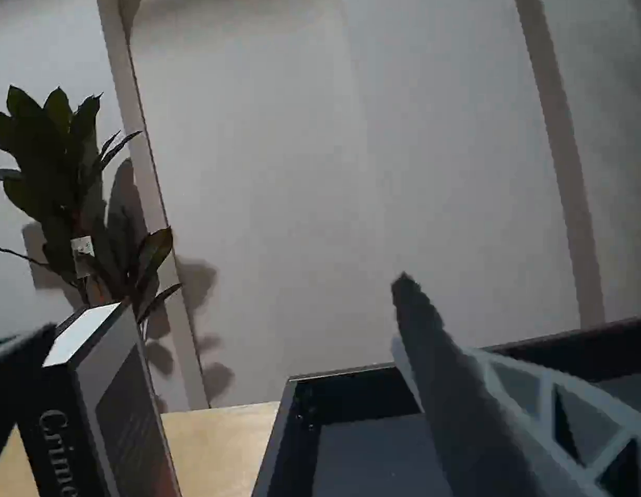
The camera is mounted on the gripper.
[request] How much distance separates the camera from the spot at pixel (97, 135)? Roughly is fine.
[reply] 162 cm.
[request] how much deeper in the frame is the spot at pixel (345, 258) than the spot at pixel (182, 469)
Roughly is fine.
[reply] 119 cm.
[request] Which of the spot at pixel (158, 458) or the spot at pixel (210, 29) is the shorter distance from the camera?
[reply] The spot at pixel (158, 458).
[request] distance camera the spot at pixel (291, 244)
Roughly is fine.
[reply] 184 cm.
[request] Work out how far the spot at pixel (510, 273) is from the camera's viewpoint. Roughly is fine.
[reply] 163 cm.
